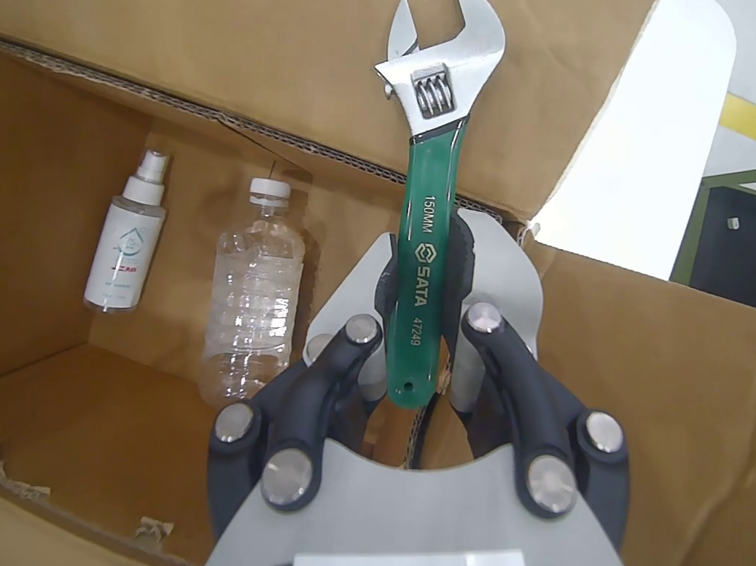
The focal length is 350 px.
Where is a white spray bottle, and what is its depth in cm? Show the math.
Location: (136, 214)
Opposite edges: (106, 312), (155, 151)
Size in the image = sqrt((155 - 106)**2 + (312 - 151)**2) = 168 px
Actual size ~ 13.7 cm
Distance from the camera = focal length * actual size / size in the image = 350 * 13.7 / 168 = 28.5 cm
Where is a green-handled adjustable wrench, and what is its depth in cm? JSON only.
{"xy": [437, 84], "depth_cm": 11.7}
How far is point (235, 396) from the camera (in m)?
0.269
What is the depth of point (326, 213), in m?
0.310
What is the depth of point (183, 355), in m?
0.315
